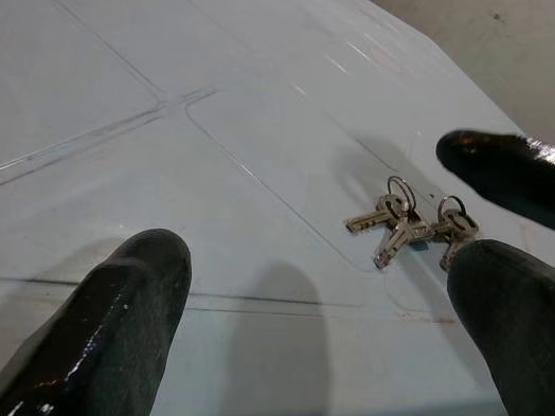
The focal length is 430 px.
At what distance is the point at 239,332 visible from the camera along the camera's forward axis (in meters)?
0.117

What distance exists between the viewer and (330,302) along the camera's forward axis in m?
0.146

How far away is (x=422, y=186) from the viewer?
0.268m

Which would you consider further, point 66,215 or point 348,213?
point 348,213

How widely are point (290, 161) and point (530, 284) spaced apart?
13.8 centimetres

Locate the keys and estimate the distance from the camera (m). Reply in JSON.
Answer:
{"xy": [405, 219], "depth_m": 0.214}

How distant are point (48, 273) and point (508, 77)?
1.151 m

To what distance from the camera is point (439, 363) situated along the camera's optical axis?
0.499 ft

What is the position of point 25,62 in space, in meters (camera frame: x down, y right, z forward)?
(-0.051, -0.088, 0.153)

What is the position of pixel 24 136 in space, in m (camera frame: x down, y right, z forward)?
(-0.021, -0.074, 0.128)

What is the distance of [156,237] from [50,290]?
28mm

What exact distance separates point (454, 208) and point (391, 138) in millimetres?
72

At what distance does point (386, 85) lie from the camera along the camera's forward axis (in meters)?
0.414

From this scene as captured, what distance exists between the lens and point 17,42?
0.523 feet

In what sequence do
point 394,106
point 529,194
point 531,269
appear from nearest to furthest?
1. point 531,269
2. point 529,194
3. point 394,106

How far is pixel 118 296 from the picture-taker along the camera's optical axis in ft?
0.223

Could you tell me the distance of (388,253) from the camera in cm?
18.6

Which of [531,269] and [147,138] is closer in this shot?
[531,269]
